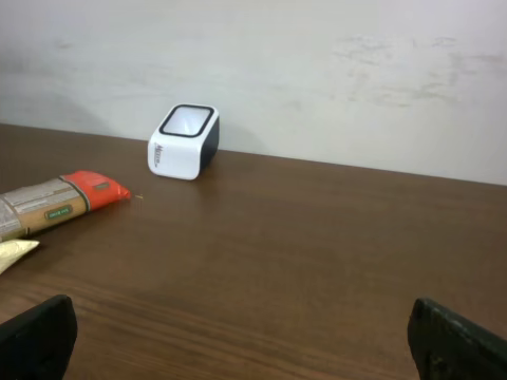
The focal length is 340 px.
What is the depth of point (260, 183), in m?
0.543
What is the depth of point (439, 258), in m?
0.392
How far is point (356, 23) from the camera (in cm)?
50.2
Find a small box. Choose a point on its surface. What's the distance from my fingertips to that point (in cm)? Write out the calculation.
Where the fingertips would meet: at (240, 314), depth ~ 9.5 cm
Small box: at (186, 136), depth ~ 53.6 cm
Forward = object depth - fingertip depth = 53.6 - 9.5 = 44.1 cm
Right of the fingertips ~ -8.5 cm
Down from the fingertips ~ -11.6 cm
Straight-line distance = sqrt(forward**2 + right**2 + down**2) = sqrt(44.1**2 + (-8.5)**2 + (-11.6)**2) = 46.4 cm
